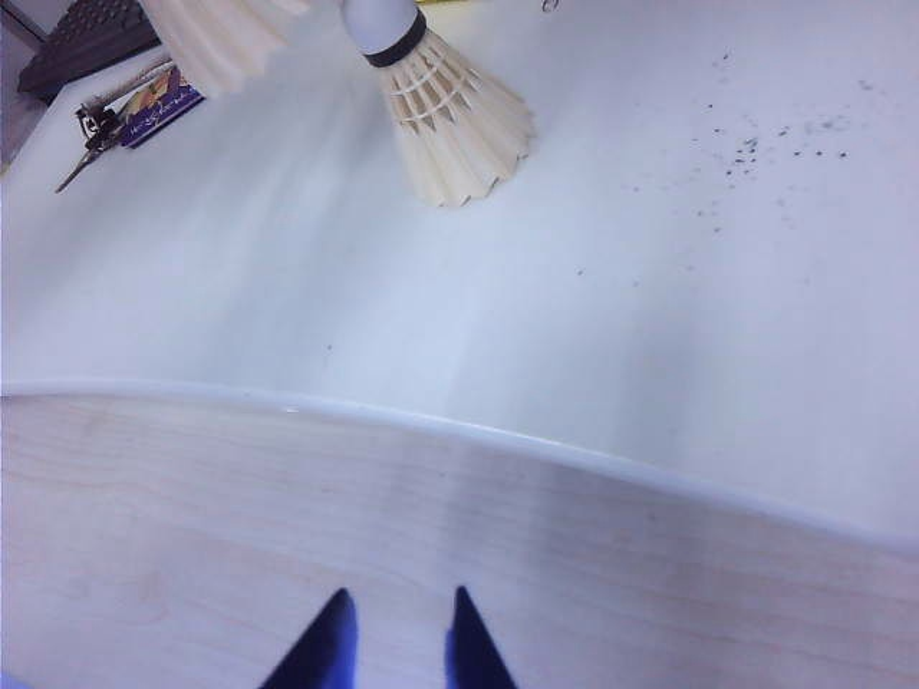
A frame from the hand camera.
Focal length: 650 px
<question>gap between jaw tips and the standing ball at (447,116)?
A. 0.20 m
B. 0.39 m</question>
<answer>A</answer>
